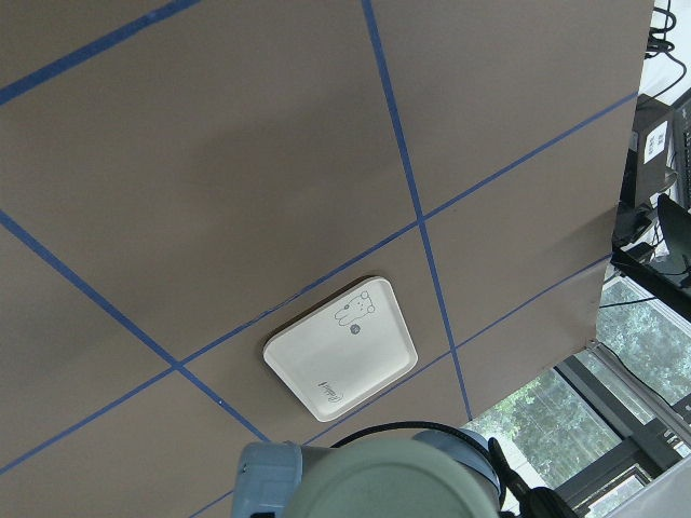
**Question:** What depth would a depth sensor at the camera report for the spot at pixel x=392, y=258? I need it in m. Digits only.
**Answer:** 0.753

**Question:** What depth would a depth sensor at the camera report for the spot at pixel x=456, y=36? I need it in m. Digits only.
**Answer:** 0.556

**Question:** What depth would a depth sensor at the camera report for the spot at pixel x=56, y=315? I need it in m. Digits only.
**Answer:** 0.554

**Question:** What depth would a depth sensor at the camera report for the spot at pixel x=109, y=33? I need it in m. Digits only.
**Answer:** 0.406

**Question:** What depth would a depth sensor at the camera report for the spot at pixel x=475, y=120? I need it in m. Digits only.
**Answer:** 0.651

